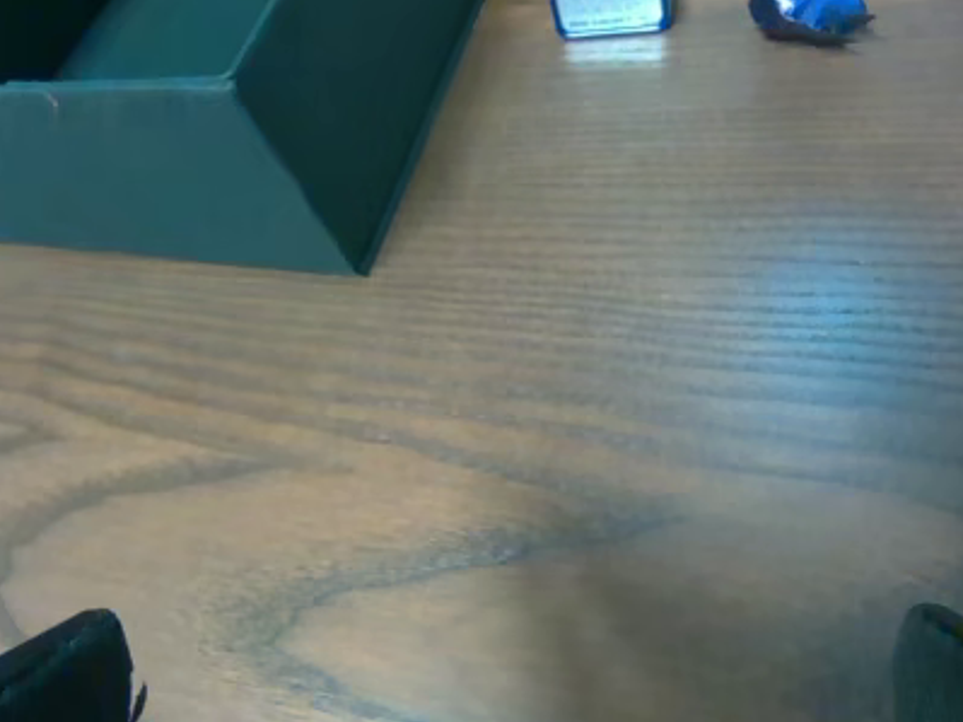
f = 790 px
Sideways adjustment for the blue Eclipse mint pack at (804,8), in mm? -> Right: 91 mm.
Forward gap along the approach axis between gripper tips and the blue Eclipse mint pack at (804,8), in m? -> ~0.190 m.
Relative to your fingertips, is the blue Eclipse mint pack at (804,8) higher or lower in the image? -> Higher.
